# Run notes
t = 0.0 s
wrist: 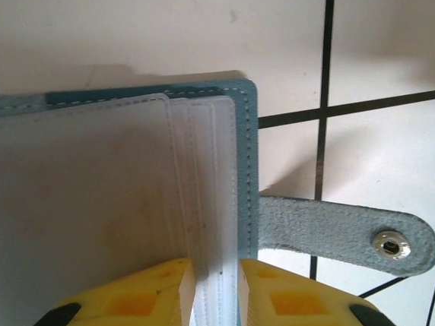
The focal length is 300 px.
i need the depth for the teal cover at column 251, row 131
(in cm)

~9.4 cm.

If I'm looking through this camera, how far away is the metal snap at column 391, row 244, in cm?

~9.5 cm.

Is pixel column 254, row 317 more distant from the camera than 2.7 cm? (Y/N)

Y.

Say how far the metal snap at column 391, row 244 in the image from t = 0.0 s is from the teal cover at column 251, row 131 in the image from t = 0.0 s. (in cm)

~5.7 cm.

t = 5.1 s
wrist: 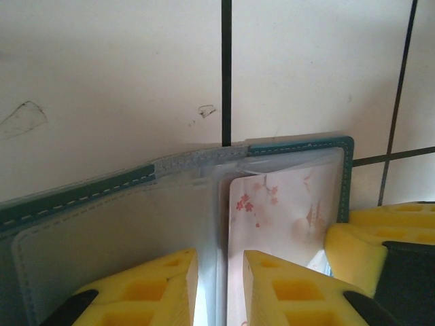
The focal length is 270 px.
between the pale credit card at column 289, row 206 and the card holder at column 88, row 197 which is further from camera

The pale credit card.

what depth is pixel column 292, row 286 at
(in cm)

~7.1 cm.

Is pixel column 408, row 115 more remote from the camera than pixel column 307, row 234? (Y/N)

Y.

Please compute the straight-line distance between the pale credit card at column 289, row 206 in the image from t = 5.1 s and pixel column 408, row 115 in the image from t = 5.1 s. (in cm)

~9.3 cm.

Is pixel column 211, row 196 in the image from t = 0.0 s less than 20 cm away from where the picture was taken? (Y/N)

Y.

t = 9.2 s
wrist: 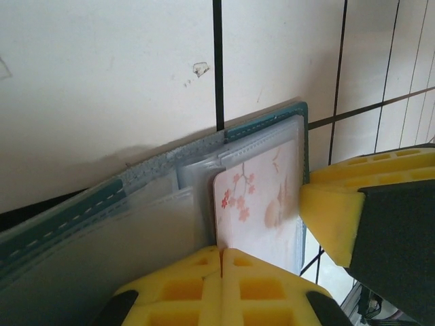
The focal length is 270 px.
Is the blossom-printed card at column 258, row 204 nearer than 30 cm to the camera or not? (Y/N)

Y.

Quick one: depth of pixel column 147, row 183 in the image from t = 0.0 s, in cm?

~8.1 cm.

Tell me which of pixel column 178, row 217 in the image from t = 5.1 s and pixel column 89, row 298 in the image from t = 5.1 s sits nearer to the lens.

Pixel column 89, row 298 in the image from t = 5.1 s.

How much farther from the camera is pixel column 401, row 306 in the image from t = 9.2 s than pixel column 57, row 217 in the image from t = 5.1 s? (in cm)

2.5 cm.

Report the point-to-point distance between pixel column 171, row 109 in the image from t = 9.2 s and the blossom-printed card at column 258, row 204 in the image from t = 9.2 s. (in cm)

~5.5 cm.

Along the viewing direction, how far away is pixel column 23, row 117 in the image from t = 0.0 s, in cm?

~6.7 cm.

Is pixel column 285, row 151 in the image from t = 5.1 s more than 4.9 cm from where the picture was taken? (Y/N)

Y.

